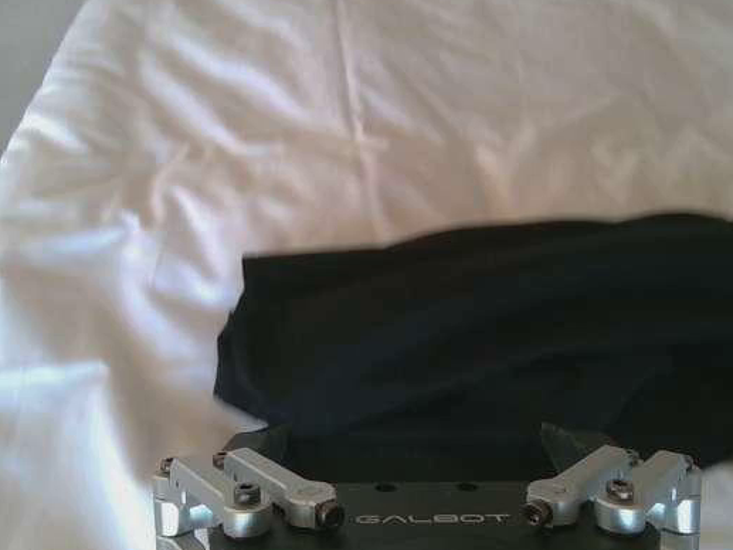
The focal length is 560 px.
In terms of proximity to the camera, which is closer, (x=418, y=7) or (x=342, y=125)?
(x=342, y=125)

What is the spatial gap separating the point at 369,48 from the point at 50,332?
39.2 centimetres

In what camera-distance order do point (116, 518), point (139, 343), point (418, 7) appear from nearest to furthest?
point (116, 518)
point (139, 343)
point (418, 7)

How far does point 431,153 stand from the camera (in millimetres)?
470

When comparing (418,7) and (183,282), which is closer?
(183,282)

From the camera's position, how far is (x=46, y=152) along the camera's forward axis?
45.5 cm

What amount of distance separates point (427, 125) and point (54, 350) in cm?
34.2

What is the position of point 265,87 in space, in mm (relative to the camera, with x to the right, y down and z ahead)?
(-93, -174, 531)

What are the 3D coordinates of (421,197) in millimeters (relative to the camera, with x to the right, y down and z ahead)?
(41, -56, 412)

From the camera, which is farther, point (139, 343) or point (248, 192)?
point (248, 192)

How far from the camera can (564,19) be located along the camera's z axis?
0.666 meters

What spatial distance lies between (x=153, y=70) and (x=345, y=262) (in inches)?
13.00

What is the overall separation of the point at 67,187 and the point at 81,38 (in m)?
0.250

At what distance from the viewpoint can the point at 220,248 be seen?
1.260 ft

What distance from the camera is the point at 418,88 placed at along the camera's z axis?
20.99 inches

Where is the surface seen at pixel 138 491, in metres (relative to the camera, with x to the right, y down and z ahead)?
(-0.113, 0.107, 0.273)

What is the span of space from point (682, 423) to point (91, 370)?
1.096 ft

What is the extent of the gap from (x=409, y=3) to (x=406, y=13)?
0.032 meters

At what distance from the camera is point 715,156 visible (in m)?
0.507

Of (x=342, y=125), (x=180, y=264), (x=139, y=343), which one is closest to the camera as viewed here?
(x=139, y=343)

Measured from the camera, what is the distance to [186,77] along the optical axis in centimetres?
54.3

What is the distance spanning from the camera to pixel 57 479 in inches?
10.99

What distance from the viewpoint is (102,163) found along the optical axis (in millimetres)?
445
